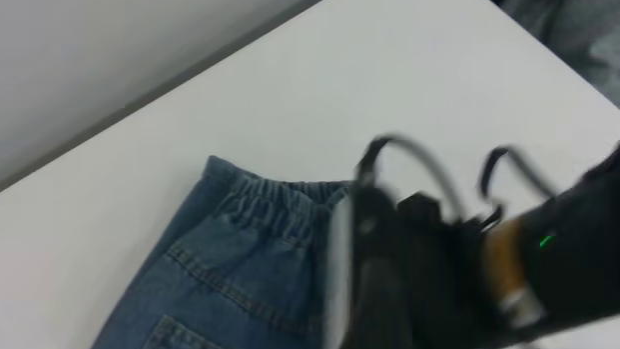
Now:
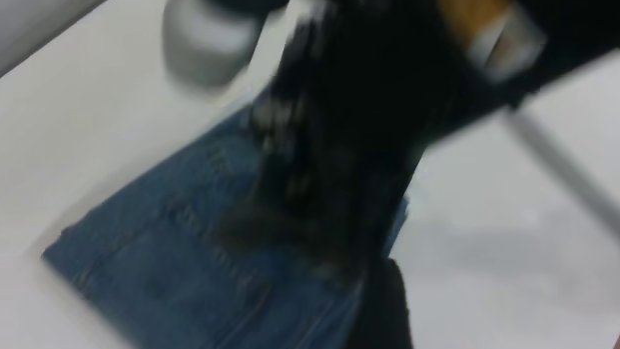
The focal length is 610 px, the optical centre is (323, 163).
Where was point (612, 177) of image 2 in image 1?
out of view
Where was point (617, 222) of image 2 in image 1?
out of view
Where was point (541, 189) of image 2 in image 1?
out of view
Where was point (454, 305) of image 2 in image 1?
out of view
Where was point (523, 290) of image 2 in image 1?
out of view
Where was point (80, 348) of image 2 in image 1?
out of view
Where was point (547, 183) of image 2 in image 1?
out of view
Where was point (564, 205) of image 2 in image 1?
out of view
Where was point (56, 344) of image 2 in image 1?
out of view
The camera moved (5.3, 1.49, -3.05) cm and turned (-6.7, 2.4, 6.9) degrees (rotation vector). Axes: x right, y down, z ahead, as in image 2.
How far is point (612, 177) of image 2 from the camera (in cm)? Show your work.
Same point in image 1: out of view, so can't triangulate
Estimated depth ≈ 55.7 cm
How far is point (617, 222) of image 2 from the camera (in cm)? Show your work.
Same point in image 1: out of view, so can't triangulate
Estimated depth ≈ 53.7 cm
